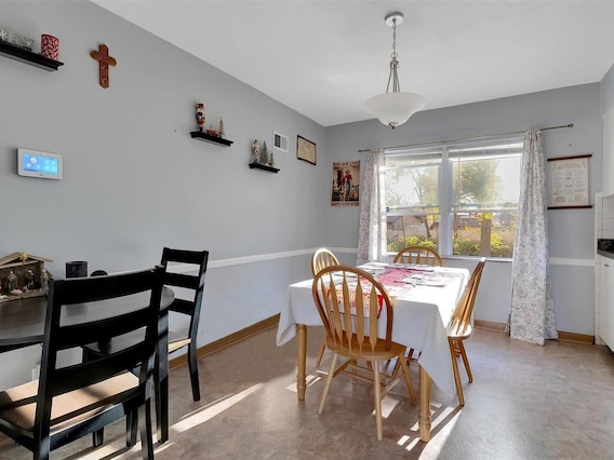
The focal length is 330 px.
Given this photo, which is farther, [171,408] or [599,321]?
[599,321]

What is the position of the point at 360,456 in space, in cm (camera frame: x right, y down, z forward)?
(27, 113, 164)

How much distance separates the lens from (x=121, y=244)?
226cm

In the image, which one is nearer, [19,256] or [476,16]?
[19,256]

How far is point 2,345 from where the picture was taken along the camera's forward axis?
1041 millimetres

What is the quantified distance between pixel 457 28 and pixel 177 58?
2.11m

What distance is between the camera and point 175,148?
103 inches

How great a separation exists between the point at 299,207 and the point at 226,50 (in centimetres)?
204

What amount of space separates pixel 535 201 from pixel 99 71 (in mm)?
3872

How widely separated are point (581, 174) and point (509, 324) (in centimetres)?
166

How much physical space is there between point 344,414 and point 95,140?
231 centimetres

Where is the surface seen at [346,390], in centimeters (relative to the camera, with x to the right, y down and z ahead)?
(28, 112, 229)

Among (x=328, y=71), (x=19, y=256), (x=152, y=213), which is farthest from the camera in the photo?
(x=328, y=71)

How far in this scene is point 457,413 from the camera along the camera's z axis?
2.01m

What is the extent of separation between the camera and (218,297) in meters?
3.02

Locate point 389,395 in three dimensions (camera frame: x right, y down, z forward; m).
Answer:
(0.56, 1.13, 2.23)

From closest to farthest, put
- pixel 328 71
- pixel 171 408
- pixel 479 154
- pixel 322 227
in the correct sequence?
pixel 171 408 < pixel 328 71 < pixel 479 154 < pixel 322 227

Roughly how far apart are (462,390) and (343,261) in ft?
8.29

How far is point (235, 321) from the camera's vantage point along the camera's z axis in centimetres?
322

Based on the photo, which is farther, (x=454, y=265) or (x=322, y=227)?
(x=322, y=227)

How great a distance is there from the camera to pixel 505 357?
2850mm

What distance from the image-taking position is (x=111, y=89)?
7.19ft

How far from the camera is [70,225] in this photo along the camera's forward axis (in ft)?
6.53
